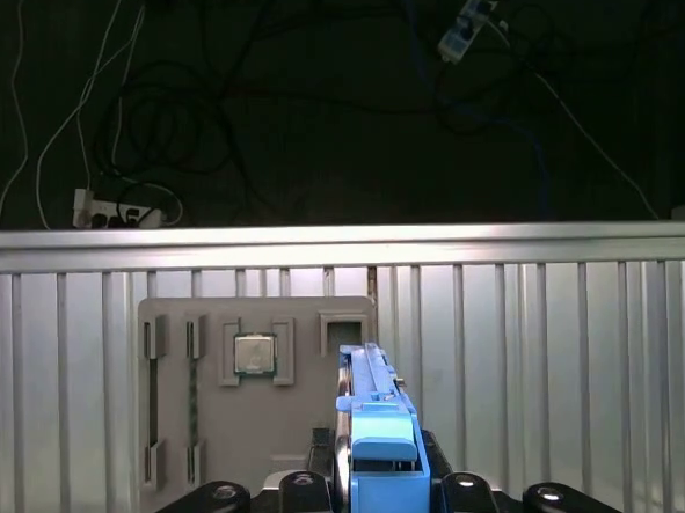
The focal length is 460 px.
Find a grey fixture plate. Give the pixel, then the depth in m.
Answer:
[204, 448], 0.396 m

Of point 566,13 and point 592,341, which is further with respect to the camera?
point 566,13

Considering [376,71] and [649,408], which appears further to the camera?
[376,71]

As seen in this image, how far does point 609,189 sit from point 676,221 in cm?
98.7

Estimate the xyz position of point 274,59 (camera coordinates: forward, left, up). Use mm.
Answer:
(1259, 187, 537)

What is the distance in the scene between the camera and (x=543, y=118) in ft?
4.263

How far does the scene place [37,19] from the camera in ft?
4.111

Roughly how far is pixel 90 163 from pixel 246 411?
109.5 centimetres

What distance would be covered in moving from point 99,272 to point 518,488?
0.434 metres

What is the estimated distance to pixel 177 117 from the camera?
124.7cm

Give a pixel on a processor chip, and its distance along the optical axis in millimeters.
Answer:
(254, 354), 392 millimeters

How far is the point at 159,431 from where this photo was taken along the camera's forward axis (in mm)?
396

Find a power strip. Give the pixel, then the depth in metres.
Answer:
(111, 205), 1.205 metres

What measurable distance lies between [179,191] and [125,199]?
0.145 metres

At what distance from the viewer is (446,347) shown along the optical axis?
1.383ft

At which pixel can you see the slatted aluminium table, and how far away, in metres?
[552, 379], 0.425 metres

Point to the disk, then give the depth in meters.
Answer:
(372,413), 0.132 meters

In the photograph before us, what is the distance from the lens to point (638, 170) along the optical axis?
131.2 centimetres

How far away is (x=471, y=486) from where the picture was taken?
10.7 centimetres

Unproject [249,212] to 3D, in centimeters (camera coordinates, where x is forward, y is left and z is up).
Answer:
(124.5, 25.1, 11.9)

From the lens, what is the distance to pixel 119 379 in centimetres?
40.5

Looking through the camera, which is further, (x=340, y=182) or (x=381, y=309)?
(x=340, y=182)
